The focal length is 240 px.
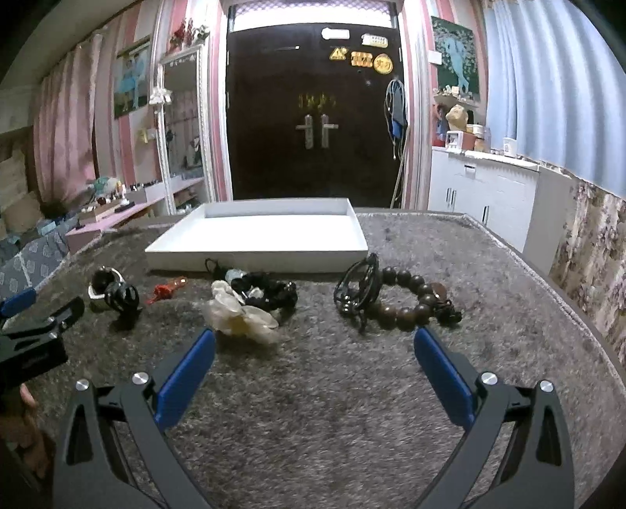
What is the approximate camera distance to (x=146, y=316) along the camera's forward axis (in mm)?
227

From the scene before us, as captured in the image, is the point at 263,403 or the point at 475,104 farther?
the point at 475,104

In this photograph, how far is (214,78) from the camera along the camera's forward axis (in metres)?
1.34

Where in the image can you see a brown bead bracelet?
(407, 303)

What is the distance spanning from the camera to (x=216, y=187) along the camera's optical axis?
164.8 centimetres

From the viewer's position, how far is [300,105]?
162.1 centimetres

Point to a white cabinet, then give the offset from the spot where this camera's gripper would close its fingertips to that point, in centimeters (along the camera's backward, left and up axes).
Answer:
[492,195], offset (-75.8, -85.3, 33.0)

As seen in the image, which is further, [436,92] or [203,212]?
[436,92]

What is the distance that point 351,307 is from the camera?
9.32 inches

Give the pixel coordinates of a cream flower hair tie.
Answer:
(238, 317)

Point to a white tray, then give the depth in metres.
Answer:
(250,256), 0.302 metres

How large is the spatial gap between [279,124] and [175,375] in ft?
6.45

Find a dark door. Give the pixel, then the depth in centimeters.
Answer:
(313,117), 166.3 centimeters

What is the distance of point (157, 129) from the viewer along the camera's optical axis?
1343mm

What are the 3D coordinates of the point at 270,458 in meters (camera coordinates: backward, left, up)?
(-0.113, 0.027, -0.129)

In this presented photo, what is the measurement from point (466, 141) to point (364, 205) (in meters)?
1.03

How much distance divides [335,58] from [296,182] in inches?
44.18

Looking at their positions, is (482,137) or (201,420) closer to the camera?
(201,420)

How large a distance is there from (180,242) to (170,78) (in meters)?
1.78

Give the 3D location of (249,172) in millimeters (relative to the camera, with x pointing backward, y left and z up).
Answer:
(-1869, 533, 708)

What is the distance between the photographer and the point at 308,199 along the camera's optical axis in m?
0.51

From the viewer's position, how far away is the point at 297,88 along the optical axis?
1554 mm
